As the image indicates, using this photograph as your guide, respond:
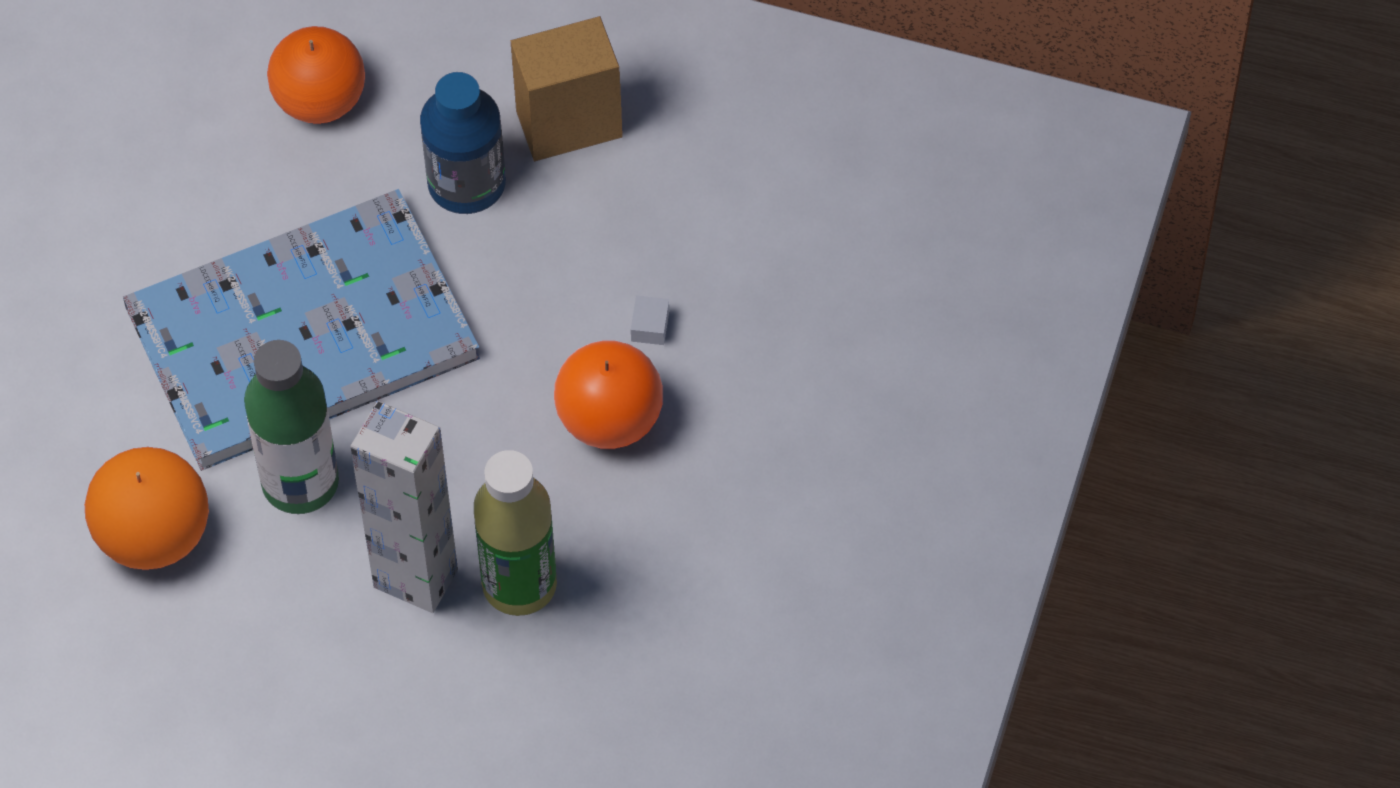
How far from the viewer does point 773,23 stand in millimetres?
3013

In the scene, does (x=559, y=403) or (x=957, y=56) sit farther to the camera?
(x=957, y=56)

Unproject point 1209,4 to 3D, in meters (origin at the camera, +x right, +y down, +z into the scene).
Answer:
(0.380, -0.290, 3.185)

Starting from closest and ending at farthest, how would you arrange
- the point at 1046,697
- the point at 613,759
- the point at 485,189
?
1. the point at 613,759
2. the point at 485,189
3. the point at 1046,697

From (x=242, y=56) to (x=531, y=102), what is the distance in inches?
9.37

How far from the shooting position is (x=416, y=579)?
2.752 m

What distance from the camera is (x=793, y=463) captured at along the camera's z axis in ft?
9.318

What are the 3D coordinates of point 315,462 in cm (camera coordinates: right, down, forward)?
(-25.0, 4.4, 277.4)

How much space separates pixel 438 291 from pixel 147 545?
279mm

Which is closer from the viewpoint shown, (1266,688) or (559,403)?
(559,403)

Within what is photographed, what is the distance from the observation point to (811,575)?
2.799 m

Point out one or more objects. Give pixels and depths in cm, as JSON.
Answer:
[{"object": "block", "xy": [650, 320], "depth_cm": 287.6}, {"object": "bottle", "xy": [462, 145], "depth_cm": 286.6}]

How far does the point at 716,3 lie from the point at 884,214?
0.689 feet

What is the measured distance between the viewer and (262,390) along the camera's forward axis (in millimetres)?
2711

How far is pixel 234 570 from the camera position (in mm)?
2804

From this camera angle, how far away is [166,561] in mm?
2771

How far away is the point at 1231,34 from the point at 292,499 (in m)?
0.849

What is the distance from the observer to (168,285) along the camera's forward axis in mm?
2891
